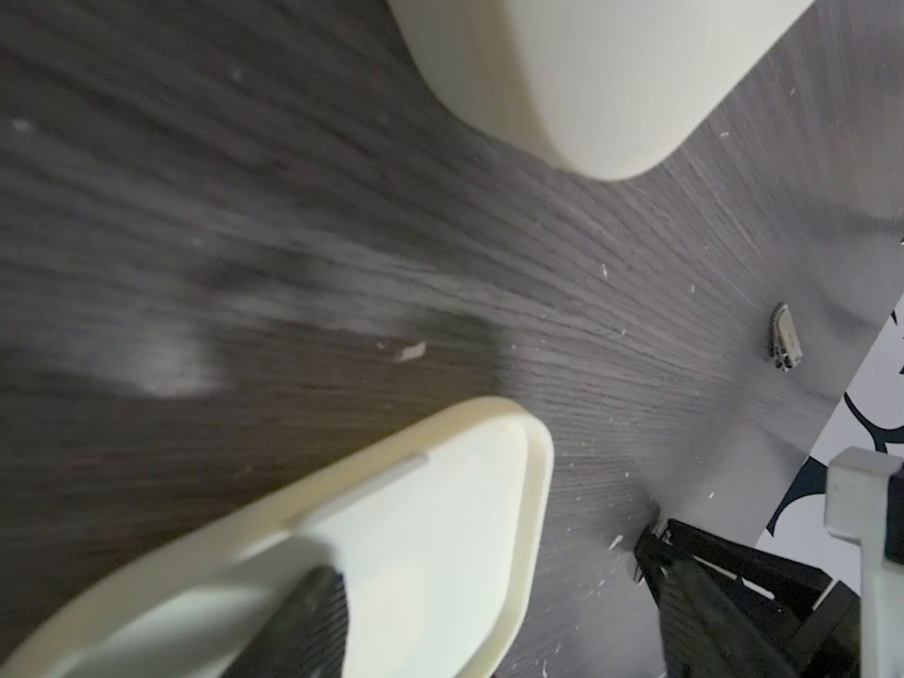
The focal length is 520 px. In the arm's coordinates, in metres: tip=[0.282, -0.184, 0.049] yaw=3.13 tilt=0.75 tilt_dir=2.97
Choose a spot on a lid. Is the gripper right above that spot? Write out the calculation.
Lid: pixel (421, 516)
Where the gripper would land: (416, 511)
Error right in the image ≈ 0.001 m
Error up in the image ≈ -0.002 m
Image right, in the arm's axes = (cos(yaw), sin(yaw)) = (cos(3.13), sin(3.13)) = (-1.000, 0.012)
Image up, in the arm's axes = (-sin(yaw), cos(yaw)) = (-0.012, -1.000)
Move = error right × image right + error up × image up = 0.001 × (-1.000, 0.012) + (-0.002) × (-0.012, -1.000) = (-0.001, 0.002) m
Goal = tip + move = (0.282, -0.184) + (-0.001, 0.002) = (0.281, -0.182) m
Length of the move = √((-0.001)² + 0.002²) = 0.002 m
Lined up (within 0.02 m)? 0.002 < 0.02, so yes
